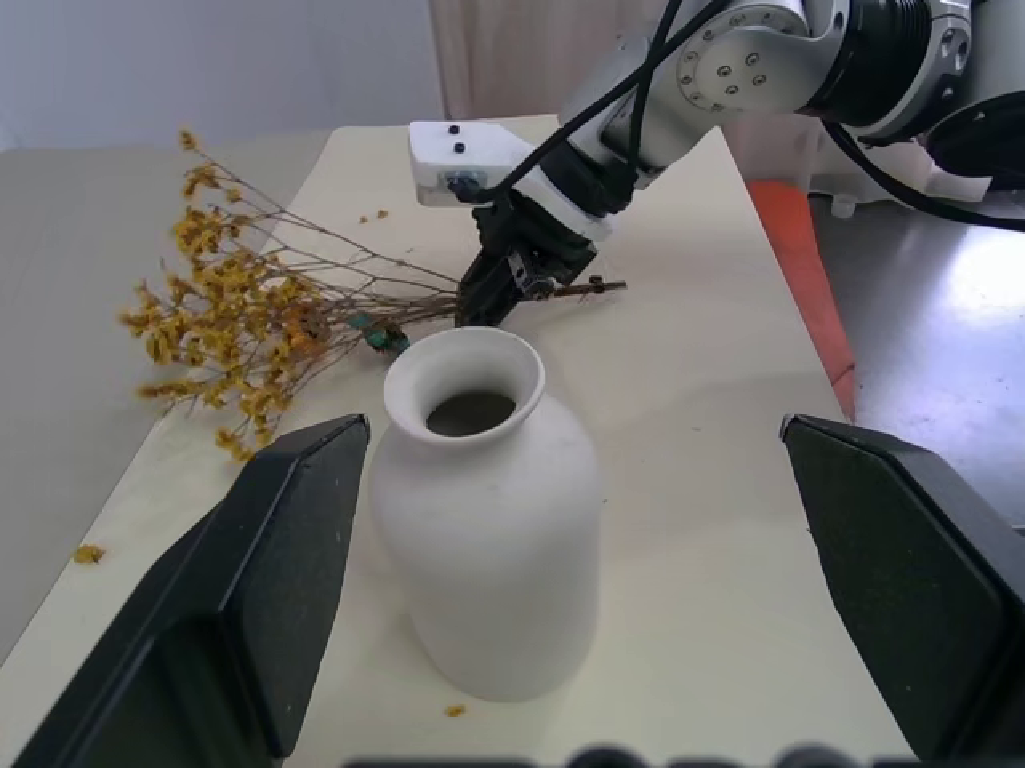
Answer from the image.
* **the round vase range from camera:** 17.8 centimeters
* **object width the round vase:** 6.9 centimeters
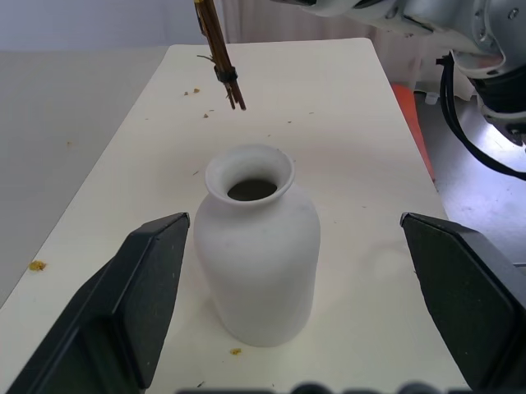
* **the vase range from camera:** 16.6 centimeters
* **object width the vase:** 7.0 centimeters
